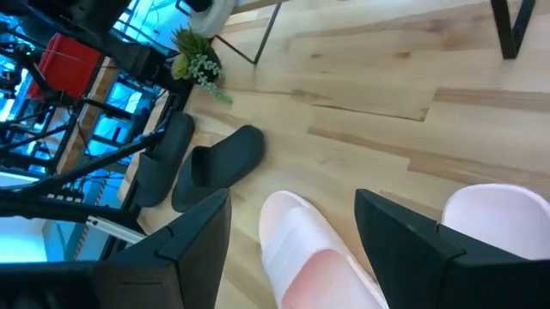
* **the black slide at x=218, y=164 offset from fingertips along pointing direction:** 0.365 m.
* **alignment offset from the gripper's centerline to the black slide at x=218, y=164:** 0.110 m left, then 0.136 m down.
